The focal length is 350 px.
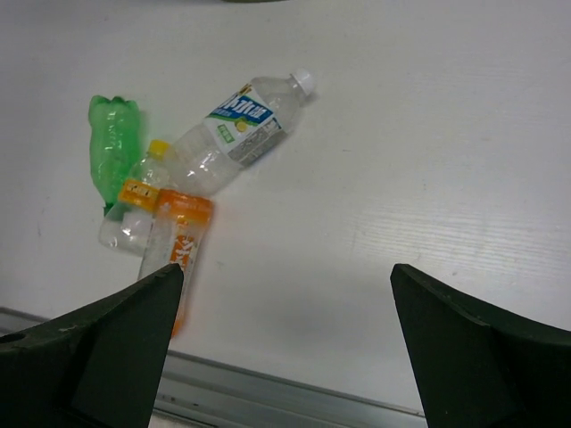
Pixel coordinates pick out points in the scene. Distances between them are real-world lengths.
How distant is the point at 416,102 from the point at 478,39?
9.8 cm

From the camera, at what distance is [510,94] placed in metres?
0.378

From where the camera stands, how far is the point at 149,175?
0.435 metres

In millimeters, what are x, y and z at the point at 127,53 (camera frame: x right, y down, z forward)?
(-242, -242, 516)

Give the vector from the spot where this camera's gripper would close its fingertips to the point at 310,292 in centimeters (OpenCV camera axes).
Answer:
(2.5, 6.4, 25.5)

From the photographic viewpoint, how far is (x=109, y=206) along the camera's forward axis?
18.08 inches

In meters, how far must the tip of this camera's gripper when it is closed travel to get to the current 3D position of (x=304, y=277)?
0.263

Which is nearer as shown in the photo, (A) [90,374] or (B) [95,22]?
(A) [90,374]

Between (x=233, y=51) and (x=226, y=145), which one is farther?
(x=233, y=51)

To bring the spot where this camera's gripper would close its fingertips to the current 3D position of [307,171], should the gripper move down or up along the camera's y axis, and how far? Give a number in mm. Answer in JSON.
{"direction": "up", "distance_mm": 77}

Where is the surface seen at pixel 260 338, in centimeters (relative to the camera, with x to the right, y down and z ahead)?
(-3.4, 14.3, 41.1)

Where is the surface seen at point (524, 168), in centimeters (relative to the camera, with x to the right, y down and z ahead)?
(24.6, -5.1, 36.5)

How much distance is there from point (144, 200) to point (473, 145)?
38.2 cm

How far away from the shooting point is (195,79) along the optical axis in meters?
0.480

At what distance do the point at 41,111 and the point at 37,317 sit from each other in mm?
316

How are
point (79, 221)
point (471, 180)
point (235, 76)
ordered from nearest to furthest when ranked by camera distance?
1. point (471, 180)
2. point (235, 76)
3. point (79, 221)

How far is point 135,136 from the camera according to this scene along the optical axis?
462 mm

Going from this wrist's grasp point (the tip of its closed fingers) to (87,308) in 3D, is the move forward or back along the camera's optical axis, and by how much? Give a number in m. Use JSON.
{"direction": "back", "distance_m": 0.050}

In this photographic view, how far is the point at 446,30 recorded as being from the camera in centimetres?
40.4

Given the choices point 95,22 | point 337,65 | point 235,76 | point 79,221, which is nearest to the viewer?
point 337,65

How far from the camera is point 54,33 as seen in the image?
558mm

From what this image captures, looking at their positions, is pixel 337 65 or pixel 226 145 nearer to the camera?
pixel 226 145

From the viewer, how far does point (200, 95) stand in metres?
0.475

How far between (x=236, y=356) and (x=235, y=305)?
5.9 centimetres

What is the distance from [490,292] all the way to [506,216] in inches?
3.21

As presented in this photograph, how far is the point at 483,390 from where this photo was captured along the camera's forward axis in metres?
0.079

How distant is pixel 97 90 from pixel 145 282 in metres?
0.512
